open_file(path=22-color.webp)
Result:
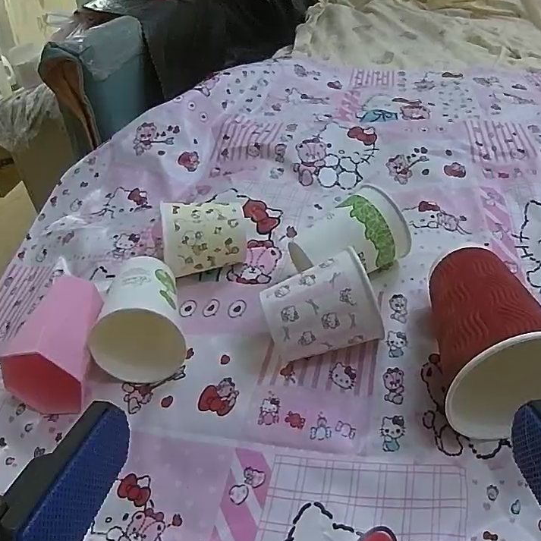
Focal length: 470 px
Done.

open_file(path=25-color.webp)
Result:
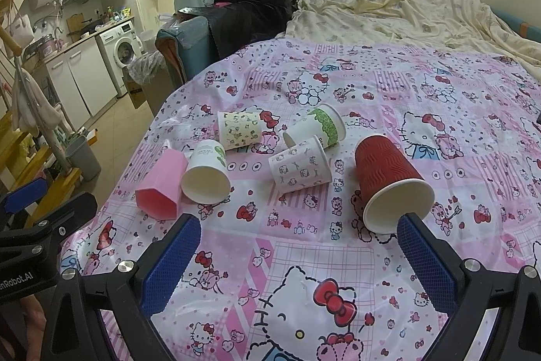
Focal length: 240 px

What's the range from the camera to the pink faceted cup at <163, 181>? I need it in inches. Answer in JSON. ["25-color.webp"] {"value_in": 10.9}
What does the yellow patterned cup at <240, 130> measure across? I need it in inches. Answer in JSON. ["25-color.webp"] {"value_in": 2.9}
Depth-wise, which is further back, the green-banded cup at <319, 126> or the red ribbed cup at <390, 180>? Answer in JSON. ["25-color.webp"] {"value": "green-banded cup"}
